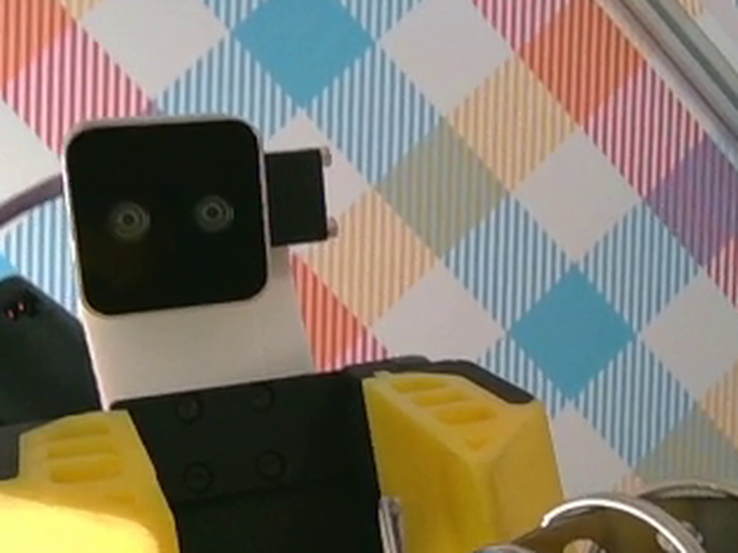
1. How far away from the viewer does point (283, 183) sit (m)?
0.213 m
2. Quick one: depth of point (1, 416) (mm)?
262 mm
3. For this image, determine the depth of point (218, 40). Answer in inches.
30.5 in
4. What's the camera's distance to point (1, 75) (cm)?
75.0 cm
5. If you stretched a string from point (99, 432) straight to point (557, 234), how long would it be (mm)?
688 mm
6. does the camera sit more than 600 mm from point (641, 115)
yep
